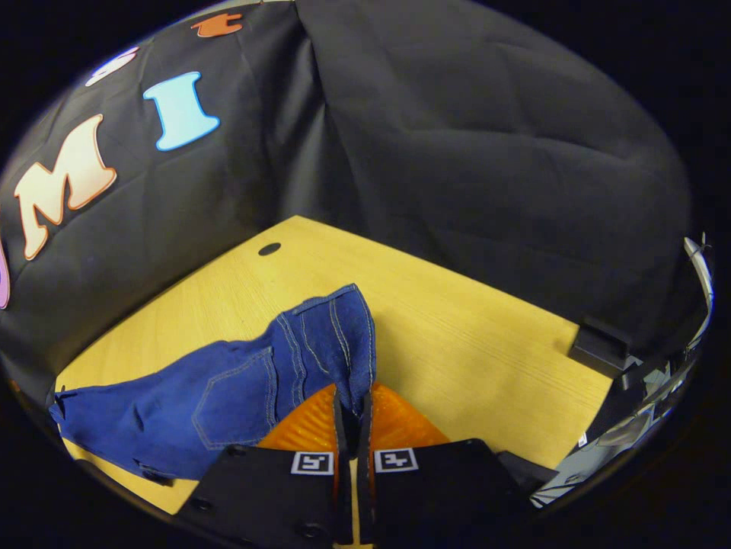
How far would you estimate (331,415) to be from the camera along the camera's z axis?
0.098 meters

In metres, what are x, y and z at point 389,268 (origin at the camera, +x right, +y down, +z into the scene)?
(0.038, -0.010, 0.386)

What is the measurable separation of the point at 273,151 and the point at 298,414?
68.4cm

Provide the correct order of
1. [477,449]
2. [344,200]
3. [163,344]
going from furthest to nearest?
1. [344,200]
2. [163,344]
3. [477,449]

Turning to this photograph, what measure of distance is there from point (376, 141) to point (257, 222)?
1.320ft

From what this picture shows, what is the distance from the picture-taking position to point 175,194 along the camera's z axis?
0.420 meters

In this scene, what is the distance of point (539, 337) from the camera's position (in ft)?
0.731

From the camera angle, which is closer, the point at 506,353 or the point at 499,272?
the point at 506,353

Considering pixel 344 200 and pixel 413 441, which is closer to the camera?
pixel 413 441

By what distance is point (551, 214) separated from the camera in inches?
14.40

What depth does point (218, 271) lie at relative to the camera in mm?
497

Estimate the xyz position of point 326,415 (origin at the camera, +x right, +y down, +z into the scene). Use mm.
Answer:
(-18, 76, 98)

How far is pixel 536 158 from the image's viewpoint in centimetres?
33.0

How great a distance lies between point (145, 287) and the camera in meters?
0.435

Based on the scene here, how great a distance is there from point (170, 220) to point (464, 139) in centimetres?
69.8

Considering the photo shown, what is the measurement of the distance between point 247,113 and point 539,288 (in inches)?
33.32

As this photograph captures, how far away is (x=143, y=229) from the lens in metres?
0.390
